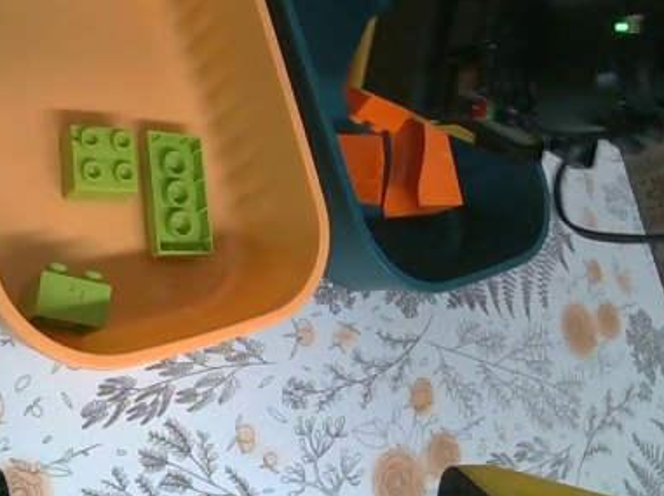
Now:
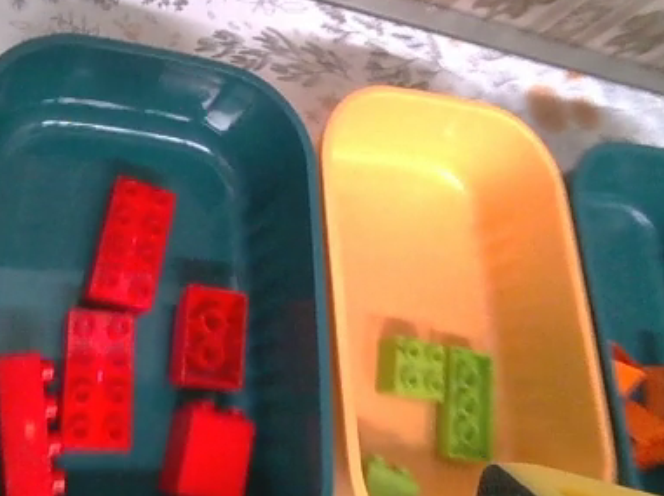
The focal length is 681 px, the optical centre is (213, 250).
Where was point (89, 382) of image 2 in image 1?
out of view
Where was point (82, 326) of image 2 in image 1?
out of view
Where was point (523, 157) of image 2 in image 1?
out of view
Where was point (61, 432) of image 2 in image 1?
out of view
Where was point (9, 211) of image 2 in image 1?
out of view
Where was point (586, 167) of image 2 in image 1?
out of view
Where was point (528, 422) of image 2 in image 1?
[249, 199]
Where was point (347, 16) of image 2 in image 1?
out of view
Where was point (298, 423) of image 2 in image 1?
out of view
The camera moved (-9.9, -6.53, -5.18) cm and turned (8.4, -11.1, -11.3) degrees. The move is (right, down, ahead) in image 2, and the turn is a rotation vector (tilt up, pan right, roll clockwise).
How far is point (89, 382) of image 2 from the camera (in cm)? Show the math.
In image 1: out of view, so can't triangulate
Depth by eye ≈ 31.0 cm
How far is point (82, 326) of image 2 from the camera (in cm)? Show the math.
In image 1: out of view, so can't triangulate
Depth by eye ≈ 31.5 cm
